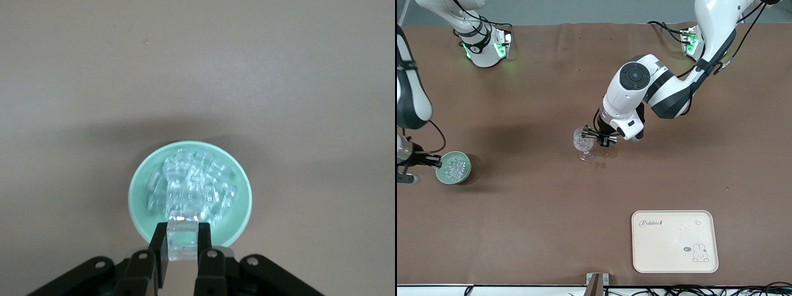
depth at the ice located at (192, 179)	29 centimeters
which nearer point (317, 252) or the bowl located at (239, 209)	the bowl located at (239, 209)
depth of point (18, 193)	32 centimeters
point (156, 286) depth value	12 centimeters
